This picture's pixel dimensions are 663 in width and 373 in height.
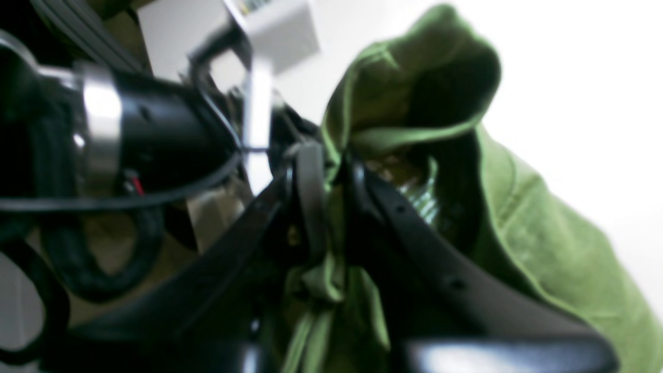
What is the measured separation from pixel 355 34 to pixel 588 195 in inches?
8.96

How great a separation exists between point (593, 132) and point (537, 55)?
0.254 feet

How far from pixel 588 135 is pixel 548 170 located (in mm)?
42

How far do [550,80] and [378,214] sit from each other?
229mm

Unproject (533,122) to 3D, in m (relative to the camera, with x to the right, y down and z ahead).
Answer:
(0.150, -0.048, 0.210)

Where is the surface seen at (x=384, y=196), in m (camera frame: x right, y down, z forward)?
(0.016, 0.003, 0.087)

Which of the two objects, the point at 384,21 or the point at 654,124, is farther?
the point at 384,21

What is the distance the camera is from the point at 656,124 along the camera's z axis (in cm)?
19.6

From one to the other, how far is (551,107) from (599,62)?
0.060 metres

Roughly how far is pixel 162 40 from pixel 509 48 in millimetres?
375

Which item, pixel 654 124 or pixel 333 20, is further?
pixel 333 20

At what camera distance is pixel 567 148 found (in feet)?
0.654

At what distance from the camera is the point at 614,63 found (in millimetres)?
218

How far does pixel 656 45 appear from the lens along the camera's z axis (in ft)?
0.716

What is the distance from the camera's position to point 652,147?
0.191 m

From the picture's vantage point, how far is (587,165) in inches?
7.62

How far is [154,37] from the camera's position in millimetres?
347

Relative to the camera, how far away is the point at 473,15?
0.842 feet

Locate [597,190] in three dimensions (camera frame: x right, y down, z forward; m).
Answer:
(0.177, 0.002, 0.187)

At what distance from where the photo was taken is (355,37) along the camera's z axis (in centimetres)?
26.9
